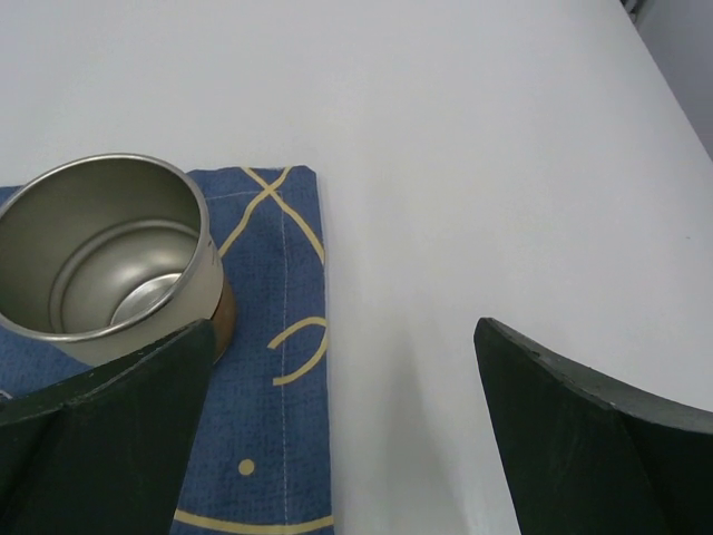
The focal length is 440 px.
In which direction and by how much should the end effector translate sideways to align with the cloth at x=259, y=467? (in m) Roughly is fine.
0.04 m left
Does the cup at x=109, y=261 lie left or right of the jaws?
Left
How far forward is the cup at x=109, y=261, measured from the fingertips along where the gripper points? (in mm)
~54 mm
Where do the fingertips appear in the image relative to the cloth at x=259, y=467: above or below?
Above
